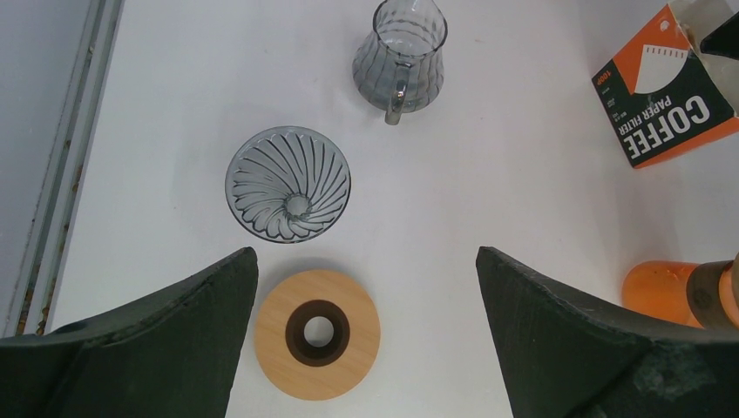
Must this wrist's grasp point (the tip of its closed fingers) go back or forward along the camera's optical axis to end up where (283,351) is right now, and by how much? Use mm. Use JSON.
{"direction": "forward", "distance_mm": 198}

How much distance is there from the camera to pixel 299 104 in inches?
17.41

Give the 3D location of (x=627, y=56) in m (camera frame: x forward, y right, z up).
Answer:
(0.429, 0.295, 0.178)

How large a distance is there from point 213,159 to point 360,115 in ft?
0.57

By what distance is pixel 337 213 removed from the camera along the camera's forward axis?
1.074 ft

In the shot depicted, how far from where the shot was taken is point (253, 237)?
398 mm

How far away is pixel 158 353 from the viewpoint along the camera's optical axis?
80 millimetres

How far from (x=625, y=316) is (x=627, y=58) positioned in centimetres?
46.9

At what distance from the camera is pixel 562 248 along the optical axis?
427 mm

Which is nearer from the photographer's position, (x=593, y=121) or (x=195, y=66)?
(x=195, y=66)

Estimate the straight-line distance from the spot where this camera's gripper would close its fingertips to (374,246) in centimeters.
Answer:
25.9

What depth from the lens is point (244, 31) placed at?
46.1cm

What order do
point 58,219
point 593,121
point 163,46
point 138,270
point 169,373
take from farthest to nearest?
point 593,121 → point 163,46 → point 58,219 → point 138,270 → point 169,373

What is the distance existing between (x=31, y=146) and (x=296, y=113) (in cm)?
29.5

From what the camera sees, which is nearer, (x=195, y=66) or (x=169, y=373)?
(x=169, y=373)

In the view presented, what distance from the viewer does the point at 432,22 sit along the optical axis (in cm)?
38.3

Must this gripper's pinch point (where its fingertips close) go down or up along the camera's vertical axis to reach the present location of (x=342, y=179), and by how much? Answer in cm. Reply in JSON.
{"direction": "up", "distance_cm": 4.5}

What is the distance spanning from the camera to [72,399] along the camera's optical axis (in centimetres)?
5.9

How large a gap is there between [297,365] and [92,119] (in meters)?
0.36

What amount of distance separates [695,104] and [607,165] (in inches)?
4.36

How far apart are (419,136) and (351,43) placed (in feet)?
0.49

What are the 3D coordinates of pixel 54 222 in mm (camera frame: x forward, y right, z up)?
(414, -354, -14)

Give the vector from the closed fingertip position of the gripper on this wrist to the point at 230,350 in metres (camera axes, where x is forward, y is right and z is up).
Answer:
(-0.030, -0.044, -0.027)

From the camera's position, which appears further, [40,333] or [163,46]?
[163,46]

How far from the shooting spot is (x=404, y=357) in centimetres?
38.1

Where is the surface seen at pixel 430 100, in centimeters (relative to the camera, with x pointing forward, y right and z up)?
(44.0, 7.0, 12.9)

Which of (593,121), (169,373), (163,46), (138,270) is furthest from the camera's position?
(593,121)
